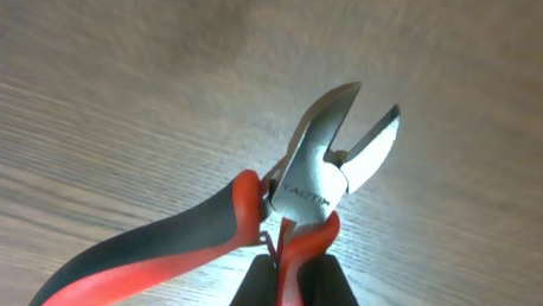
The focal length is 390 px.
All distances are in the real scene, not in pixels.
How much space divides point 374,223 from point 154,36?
15.2cm

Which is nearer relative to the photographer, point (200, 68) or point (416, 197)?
point (200, 68)

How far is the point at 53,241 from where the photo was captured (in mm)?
206

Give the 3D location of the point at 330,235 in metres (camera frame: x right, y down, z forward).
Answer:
(0.014, 0.019, 0.091)

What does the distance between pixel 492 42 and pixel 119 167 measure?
7.60 inches

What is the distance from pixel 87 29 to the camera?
0.537 ft

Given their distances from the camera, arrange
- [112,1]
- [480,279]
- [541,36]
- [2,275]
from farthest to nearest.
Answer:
[480,279] > [2,275] > [541,36] > [112,1]

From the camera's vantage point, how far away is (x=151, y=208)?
20.3cm

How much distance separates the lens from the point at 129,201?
200 mm

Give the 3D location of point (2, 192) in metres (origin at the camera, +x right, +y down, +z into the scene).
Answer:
(-0.130, 0.019, 0.192)

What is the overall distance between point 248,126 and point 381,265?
0.121m

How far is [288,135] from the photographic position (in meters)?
0.192

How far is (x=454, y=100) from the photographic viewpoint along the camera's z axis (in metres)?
0.192

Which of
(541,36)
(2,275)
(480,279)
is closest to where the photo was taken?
(541,36)

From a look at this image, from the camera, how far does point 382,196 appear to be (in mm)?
212

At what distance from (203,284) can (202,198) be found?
5.7 centimetres

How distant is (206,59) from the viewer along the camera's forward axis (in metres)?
0.173

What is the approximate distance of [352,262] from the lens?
0.230 m

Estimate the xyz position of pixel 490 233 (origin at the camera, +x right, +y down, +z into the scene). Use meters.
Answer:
(0.134, 0.049, 0.231)

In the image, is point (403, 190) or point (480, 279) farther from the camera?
point (480, 279)

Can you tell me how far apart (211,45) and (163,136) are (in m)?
0.050

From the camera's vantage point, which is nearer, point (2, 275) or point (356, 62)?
point (356, 62)

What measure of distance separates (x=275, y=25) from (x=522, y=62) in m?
0.127
